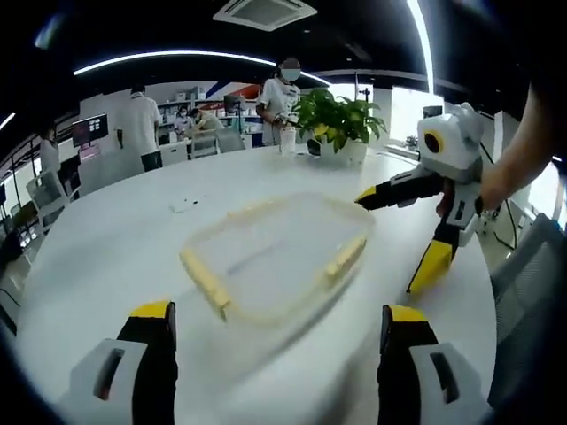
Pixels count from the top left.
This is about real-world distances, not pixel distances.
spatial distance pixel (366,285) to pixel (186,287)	0.7 feet
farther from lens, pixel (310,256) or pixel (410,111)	Pixel (410,111)
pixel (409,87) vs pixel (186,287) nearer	Pixel (186,287)
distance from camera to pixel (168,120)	12.8 feet
